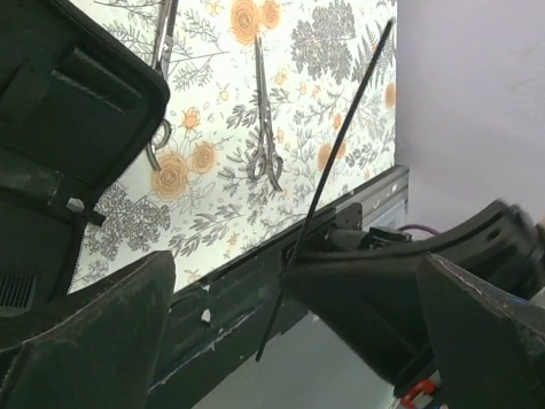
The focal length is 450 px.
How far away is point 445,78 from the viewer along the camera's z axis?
28.56 inches

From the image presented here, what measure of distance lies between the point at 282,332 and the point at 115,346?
49.5 cm

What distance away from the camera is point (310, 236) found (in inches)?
23.40

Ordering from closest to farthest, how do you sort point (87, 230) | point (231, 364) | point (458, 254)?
point (458, 254), point (87, 230), point (231, 364)

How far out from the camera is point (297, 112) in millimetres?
532

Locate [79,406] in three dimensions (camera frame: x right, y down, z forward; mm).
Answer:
(-37, 39, 88)

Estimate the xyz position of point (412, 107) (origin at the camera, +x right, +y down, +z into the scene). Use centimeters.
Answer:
(24.5, -17.0, 77.5)

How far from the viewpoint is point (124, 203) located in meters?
0.363

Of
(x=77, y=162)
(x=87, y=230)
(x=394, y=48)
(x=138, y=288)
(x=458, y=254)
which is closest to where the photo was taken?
(x=138, y=288)

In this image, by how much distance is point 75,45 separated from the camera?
0.275 meters

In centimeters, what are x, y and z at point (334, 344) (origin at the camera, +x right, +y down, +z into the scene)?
(9.9, 22.1, 70.6)

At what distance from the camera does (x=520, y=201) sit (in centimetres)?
71.8

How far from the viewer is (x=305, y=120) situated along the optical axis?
21.54 inches

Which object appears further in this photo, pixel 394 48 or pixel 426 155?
pixel 426 155

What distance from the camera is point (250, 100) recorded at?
1.517 ft

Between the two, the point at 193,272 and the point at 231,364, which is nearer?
the point at 193,272

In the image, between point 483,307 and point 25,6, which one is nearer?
point 483,307

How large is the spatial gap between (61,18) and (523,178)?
690 millimetres

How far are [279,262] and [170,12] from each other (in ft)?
1.002

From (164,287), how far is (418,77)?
2.338ft

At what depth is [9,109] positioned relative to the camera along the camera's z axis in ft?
0.877

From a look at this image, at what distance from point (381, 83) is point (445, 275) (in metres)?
0.630

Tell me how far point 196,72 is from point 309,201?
23.9 centimetres
